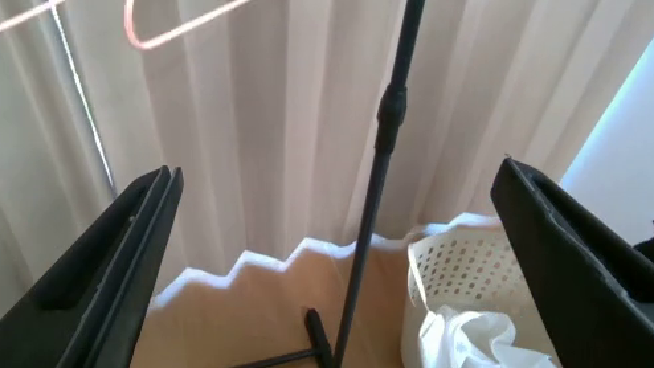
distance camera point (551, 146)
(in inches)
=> approximately 55.5in
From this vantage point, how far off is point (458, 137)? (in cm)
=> approximately 125.3cm
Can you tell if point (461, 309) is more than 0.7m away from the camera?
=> yes
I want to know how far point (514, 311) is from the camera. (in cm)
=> approximately 120.3cm
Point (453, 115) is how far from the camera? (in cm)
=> approximately 119.2cm
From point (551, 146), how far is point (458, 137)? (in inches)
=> approximately 14.6in
